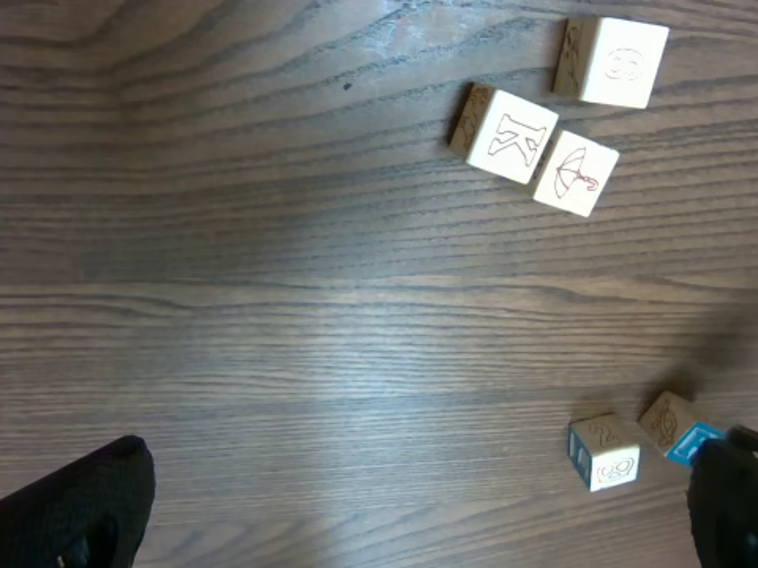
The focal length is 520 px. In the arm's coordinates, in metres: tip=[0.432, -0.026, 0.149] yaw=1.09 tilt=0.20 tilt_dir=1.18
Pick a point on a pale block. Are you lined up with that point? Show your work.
Pale block: pixel (504, 125)
Going straight down, the gripper lands at: (345, 216)
Gap right in the picture: about 0.061 m
Gap up in the picture: about 0.043 m
Picture right, in the arm's axes = (cos(yaw), sin(yaw)) = (cos(1.09), sin(1.09)) = (0.462, 0.887)
Picture up, in the arm's axes = (-sin(yaw), cos(yaw)) = (-0.887, 0.462)
Move = gap right * picture right + gap up * picture up = 0.061 * (0.462, 0.887) + 0.043 * (-0.887, 0.462) = (-0.010, 0.074) m
Goal = tip + move = (0.432, -0.026) + (-0.010, 0.074) = (0.422, 0.048) m
Length of the move = sqrt((-0.010)^2 + 0.074^2) = 0.075 m
Lined up (within 0.02 m)? 0.075 >= 0.02, so no
